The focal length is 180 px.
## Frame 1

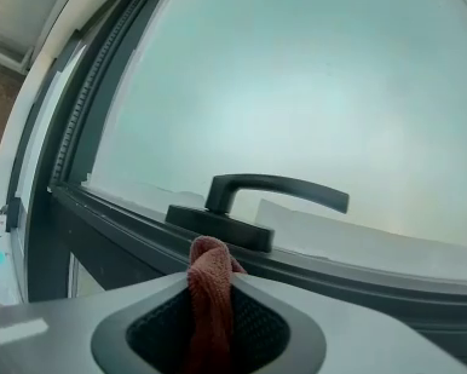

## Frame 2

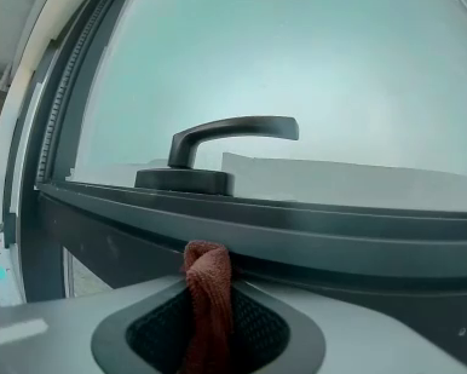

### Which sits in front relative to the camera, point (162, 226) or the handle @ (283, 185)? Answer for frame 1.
the handle @ (283, 185)

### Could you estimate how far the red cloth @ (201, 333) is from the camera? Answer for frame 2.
3.4 inches

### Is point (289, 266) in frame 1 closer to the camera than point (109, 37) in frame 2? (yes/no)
yes

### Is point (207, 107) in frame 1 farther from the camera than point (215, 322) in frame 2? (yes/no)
yes

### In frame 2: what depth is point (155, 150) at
9.2 inches

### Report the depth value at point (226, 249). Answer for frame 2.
4.2 inches

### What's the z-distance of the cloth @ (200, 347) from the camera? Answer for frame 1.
3.1 inches

